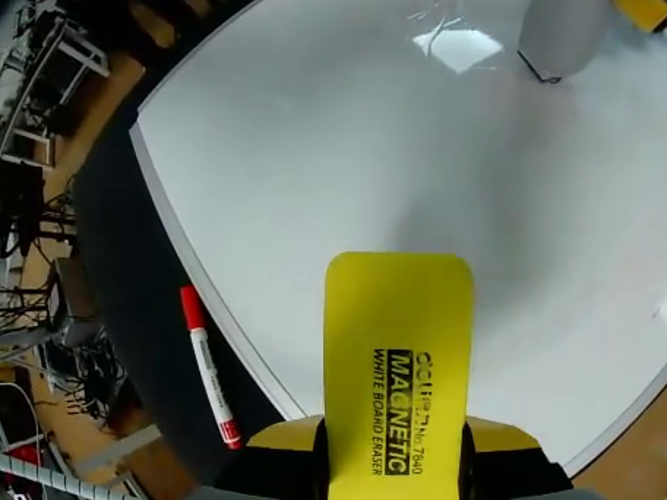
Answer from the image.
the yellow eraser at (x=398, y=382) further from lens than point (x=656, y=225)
no
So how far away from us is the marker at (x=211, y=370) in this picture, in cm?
about 23.3 cm
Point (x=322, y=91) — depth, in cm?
about 23.5 cm
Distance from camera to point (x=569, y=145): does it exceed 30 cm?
no
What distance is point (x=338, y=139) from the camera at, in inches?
about 8.8 in
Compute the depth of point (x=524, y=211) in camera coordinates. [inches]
about 7.1 in
